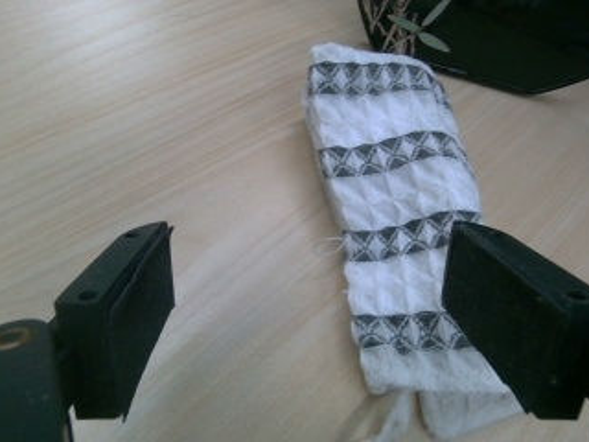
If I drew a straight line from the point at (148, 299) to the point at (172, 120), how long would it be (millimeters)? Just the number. 130
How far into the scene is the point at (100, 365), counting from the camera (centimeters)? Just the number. 6.4
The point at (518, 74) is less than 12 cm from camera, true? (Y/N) N
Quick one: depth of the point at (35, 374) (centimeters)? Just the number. 5.3
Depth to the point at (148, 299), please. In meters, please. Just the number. 0.080
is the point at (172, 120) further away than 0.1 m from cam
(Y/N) Y
